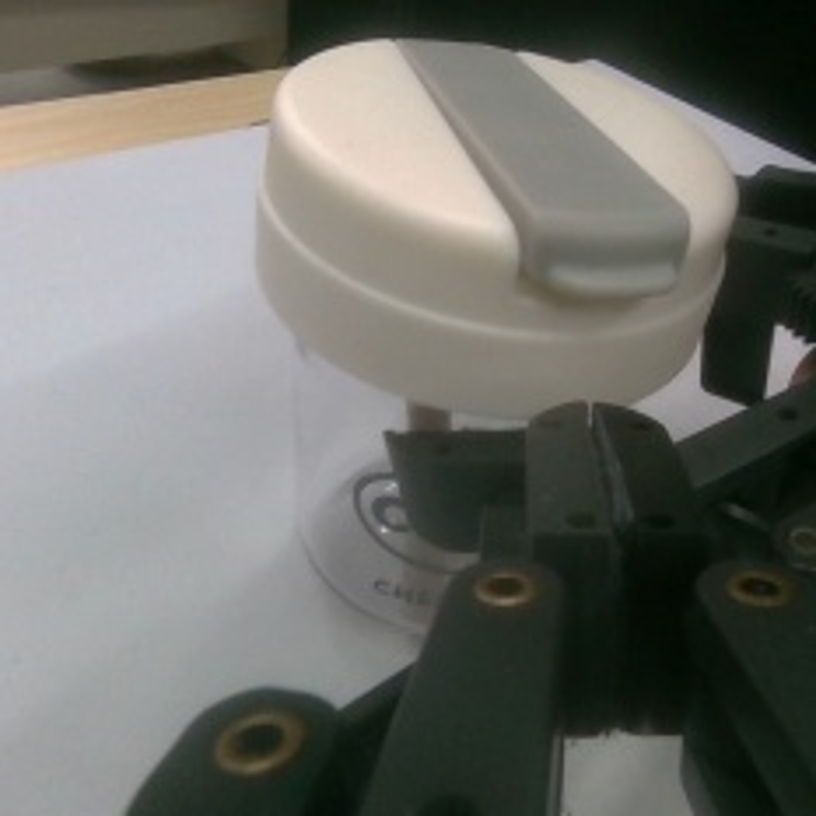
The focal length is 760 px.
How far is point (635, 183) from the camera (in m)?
0.113
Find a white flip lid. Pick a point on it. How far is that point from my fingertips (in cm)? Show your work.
Where the fingertips would meet: pixel (579, 471), depth ≈ 11.4 cm
White flip lid: pixel (495, 201), depth ≈ 10.7 cm
Ahead = object depth − fingertip depth = 10.7 − 11.4 = -0.7 cm
Right of the fingertips ≈ -1.2 cm
Down from the fingertips ≈ -3.8 cm
Total distance = √(ahead² + right² + down²) = √((-0.7)² + (-1.2)² + (-3.8)²) = 4.0 cm
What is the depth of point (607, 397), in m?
0.103
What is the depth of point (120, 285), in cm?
25.7
